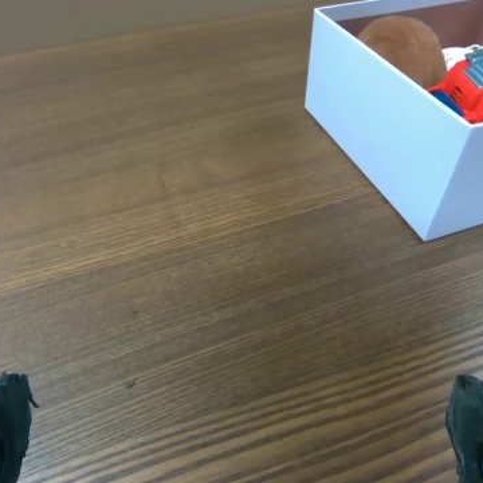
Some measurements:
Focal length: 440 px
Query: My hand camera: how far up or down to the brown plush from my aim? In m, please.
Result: up by 0.067 m
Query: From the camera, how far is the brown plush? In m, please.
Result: 0.321 m
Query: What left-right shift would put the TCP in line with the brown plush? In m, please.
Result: right by 0.117 m
